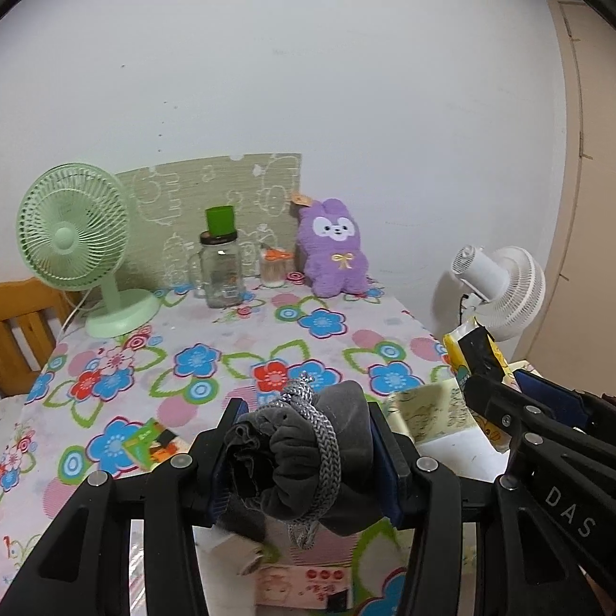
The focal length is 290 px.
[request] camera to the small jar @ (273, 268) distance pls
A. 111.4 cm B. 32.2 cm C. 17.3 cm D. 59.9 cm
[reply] D
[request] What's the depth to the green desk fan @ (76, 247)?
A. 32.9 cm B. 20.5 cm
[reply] A
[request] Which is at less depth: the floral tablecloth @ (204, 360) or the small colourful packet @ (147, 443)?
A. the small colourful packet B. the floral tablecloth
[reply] A
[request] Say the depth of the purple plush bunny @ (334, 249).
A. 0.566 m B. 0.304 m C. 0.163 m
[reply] A
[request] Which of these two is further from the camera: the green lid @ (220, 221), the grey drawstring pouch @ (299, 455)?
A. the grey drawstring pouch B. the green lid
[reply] B
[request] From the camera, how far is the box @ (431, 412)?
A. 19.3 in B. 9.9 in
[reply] B
